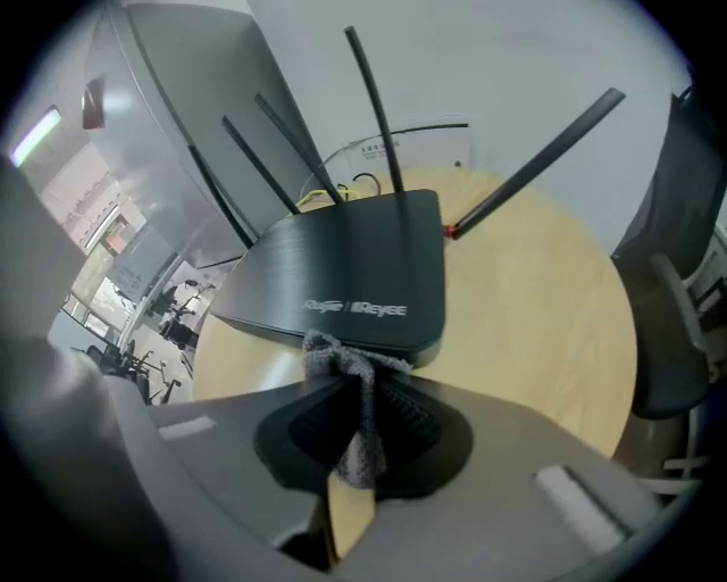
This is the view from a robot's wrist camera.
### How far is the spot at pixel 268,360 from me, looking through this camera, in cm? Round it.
Its depth is about 14 cm.

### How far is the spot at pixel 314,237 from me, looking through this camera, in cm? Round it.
Its depth is about 17 cm.

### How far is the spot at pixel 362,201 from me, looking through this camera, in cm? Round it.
Its depth is about 18 cm.

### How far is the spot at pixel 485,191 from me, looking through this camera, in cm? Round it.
Its depth is about 20 cm.

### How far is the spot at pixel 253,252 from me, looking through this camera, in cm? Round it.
Its depth is about 20 cm.

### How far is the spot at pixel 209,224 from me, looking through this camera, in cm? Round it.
Its depth is about 33 cm.

